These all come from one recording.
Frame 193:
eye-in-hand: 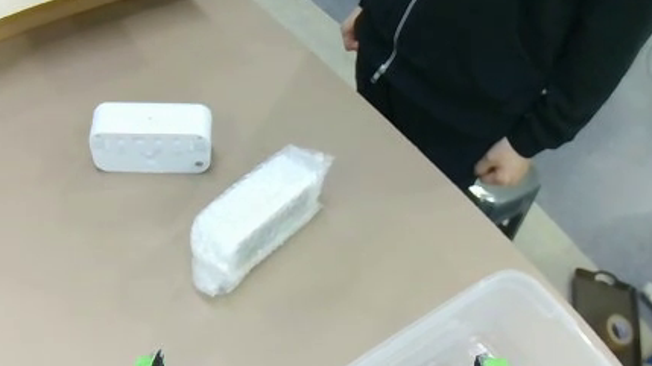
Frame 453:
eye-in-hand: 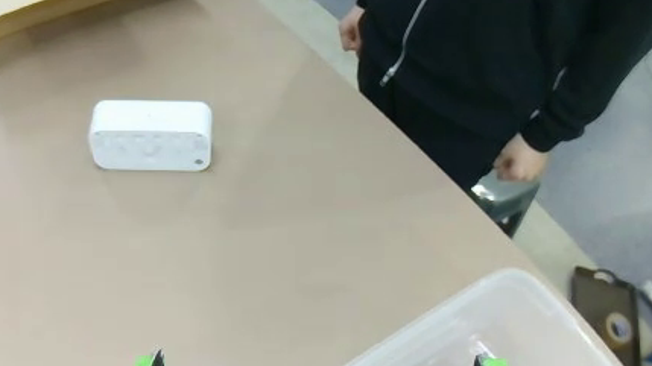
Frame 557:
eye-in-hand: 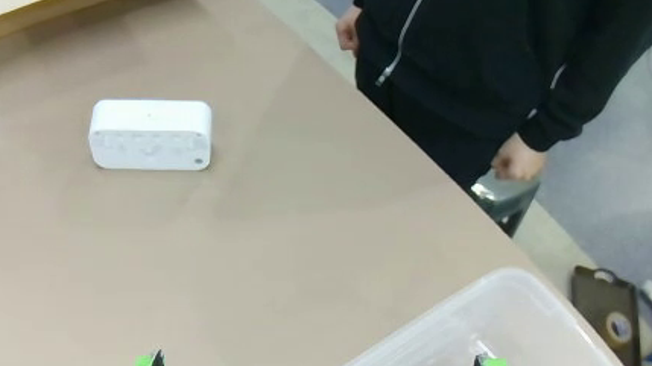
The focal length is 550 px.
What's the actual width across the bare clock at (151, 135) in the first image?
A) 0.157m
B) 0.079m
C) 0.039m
B
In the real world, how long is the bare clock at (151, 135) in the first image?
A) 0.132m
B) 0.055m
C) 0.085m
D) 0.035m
A
